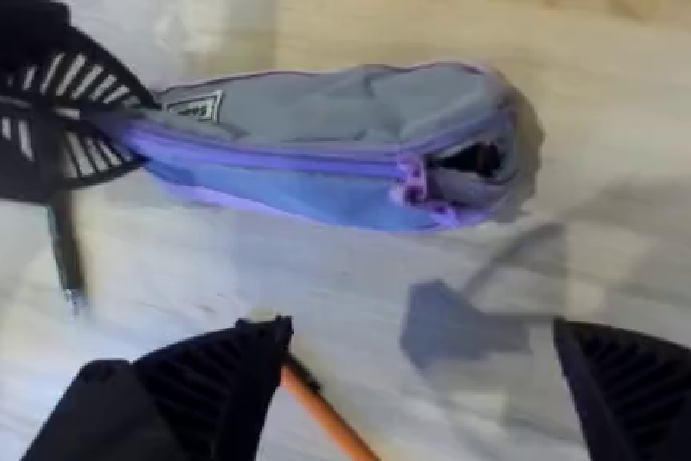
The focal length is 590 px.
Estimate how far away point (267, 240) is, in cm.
36.1
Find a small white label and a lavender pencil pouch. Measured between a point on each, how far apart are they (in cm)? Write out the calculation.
Small white label: pixel (196, 106), depth ≈ 30.1 cm
Lavender pencil pouch: pixel (368, 146), depth ≈ 25.1 cm
Difference in the image plane ≈ 9.8 cm
Depth difference = 30.1 - 25.1 = 5.0 cm
Distance = √(difference in the image plane² + depth difference²) = √(9.8² + 5.0²) = 11.0 cm
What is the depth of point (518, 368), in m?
0.329
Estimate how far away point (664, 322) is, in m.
0.308
